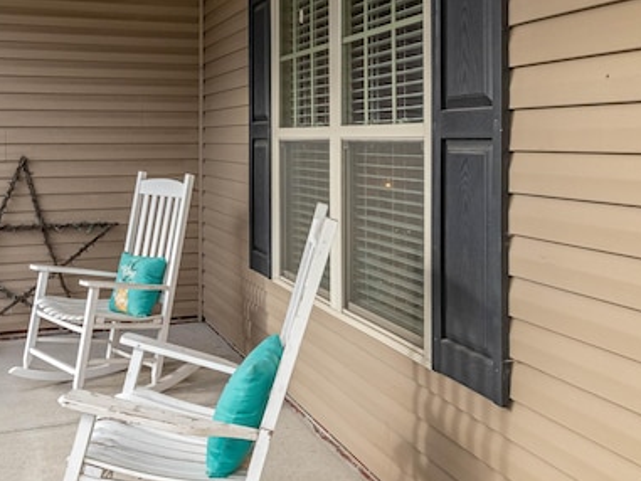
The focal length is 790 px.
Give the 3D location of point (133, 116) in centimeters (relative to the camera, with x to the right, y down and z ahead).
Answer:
(-127, -84, 536)

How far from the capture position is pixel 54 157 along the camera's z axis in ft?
17.1

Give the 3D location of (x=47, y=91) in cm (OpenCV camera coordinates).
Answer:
(-179, -98, 515)

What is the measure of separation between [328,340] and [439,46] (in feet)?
4.83

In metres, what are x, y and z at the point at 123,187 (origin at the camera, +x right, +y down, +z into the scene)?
(-1.34, -0.36, 5.38)

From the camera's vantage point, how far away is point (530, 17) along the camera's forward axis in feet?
6.40

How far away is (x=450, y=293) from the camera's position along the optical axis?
2.32 metres

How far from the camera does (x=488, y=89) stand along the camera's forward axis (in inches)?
82.5

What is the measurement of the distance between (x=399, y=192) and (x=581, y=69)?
1014 mm

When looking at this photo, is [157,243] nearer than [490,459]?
No

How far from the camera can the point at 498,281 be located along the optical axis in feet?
6.85

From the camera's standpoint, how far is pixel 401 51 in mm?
2646

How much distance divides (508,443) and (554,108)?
891mm

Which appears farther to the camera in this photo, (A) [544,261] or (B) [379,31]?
(B) [379,31]

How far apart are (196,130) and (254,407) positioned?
3596mm

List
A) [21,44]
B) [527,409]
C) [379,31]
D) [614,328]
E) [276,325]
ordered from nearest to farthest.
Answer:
1. [614,328]
2. [527,409]
3. [379,31]
4. [276,325]
5. [21,44]

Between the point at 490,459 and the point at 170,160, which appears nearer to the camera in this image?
the point at 490,459

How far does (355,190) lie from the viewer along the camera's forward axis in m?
3.09

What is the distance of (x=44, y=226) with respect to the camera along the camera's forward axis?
17.0 feet

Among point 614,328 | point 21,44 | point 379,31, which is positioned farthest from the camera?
point 21,44

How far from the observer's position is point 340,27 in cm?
310

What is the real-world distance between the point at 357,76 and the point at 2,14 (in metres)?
3.08

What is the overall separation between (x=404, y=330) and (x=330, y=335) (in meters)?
0.62
